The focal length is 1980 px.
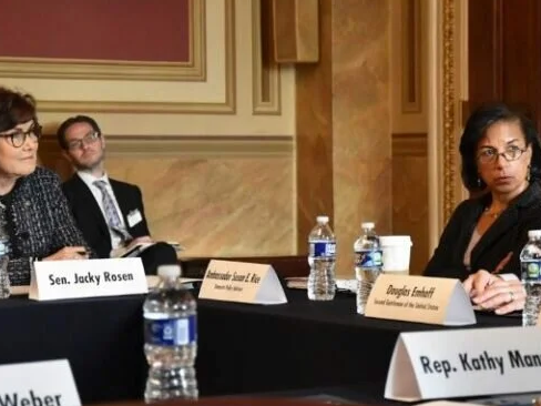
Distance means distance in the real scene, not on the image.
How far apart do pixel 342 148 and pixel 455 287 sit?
618 centimetres

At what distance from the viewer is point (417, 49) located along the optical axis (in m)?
10.00

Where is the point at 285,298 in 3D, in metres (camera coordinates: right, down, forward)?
(0.04, 0.24, 4.96)

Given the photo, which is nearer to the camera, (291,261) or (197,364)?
(197,364)

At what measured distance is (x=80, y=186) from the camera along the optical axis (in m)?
9.21

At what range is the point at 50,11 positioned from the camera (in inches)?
382

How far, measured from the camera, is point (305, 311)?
459 centimetres

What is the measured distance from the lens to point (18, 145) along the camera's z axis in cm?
626

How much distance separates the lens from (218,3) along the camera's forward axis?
10264 millimetres

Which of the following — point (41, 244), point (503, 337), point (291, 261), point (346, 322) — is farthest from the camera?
point (291, 261)

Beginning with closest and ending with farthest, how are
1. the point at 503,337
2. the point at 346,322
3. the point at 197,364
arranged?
the point at 503,337, the point at 346,322, the point at 197,364

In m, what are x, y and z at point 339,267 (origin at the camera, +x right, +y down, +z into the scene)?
(0.36, 0.34, 10.32)

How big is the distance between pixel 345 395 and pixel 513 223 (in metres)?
2.85

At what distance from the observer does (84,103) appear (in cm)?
978

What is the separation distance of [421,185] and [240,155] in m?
1.01

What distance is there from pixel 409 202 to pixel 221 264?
4934 millimetres

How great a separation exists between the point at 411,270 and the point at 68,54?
82.2 inches

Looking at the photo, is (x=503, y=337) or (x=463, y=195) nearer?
(x=503, y=337)

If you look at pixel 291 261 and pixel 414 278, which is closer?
pixel 414 278

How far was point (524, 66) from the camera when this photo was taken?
911cm

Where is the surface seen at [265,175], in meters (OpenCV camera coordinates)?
(-0.03, -0.14, 10.52)

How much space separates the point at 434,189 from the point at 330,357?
18.7 feet

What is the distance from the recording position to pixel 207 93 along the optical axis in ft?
33.6
